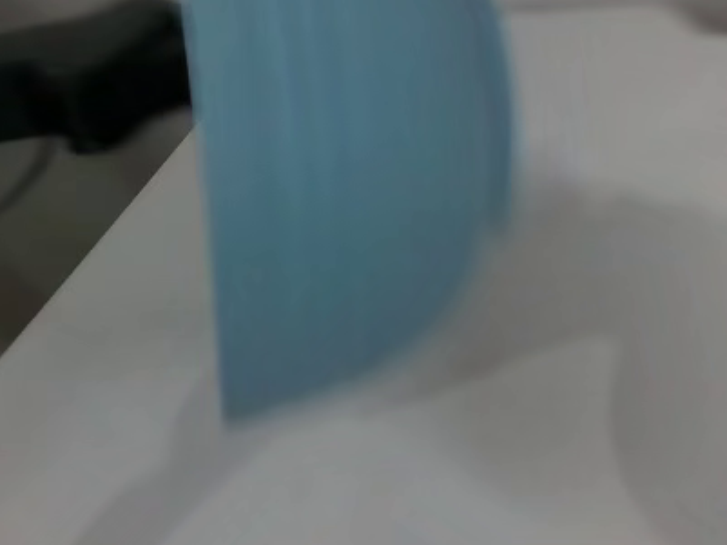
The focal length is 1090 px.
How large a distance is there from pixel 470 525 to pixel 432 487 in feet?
0.092

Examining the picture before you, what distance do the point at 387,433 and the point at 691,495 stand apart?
0.468ft

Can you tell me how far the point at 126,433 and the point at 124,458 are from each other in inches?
0.77

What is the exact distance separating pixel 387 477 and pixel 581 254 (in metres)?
0.124

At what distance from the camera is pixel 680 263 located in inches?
17.02

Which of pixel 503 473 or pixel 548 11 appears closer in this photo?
pixel 503 473

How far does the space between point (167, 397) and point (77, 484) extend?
2.71 inches

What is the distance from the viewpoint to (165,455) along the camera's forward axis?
1.840ft

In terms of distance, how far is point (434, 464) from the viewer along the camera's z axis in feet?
1.450

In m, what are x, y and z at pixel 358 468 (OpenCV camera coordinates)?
(-0.002, 0.083, 0.468)

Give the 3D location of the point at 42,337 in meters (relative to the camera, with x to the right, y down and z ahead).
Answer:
(-0.219, 0.045, 0.739)

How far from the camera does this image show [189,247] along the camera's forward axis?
0.695m

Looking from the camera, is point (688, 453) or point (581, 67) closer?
point (688, 453)

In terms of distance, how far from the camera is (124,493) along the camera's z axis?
1.844ft

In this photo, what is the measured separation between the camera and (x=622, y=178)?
48.6 centimetres

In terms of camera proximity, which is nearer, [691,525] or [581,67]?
[691,525]

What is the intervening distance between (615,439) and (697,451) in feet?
0.102

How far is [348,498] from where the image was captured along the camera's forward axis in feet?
1.506

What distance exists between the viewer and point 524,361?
17.70 inches

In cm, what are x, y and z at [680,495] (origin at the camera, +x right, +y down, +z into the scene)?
(10.2, 7.2, 36.7)

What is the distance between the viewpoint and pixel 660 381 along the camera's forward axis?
40.1cm
